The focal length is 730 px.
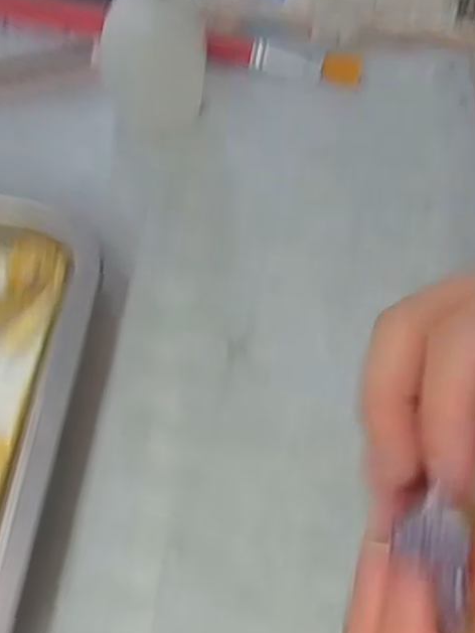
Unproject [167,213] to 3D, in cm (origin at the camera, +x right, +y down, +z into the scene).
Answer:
(-3.1, -4.4, 32.1)

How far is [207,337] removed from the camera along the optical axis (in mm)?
300

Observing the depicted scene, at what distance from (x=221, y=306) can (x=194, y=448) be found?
64 mm

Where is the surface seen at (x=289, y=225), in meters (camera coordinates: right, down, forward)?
(0.023, -0.040, 0.326)

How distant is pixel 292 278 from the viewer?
0.316m

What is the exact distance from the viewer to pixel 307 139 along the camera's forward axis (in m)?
0.346

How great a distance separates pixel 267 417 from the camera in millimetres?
284

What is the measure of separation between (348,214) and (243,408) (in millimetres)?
105

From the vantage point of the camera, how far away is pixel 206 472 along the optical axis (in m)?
0.273

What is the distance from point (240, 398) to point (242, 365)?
14 mm

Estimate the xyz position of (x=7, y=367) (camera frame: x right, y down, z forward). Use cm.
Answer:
(-8.9, 2.0, 28.1)

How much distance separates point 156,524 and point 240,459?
0.039m

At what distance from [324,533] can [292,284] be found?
4.17 inches

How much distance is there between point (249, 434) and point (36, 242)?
0.380ft

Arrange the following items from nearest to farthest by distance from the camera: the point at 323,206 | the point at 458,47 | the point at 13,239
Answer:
the point at 13,239 → the point at 323,206 → the point at 458,47

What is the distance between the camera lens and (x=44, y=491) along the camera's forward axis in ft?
0.864

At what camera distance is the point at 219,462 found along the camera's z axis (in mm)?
275

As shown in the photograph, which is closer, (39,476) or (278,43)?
(39,476)

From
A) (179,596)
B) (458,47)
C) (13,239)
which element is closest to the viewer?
(179,596)

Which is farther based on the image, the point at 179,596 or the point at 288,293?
the point at 288,293

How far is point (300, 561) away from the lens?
262 millimetres

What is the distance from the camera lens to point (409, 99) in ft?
1.187

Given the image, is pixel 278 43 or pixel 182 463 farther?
pixel 278 43
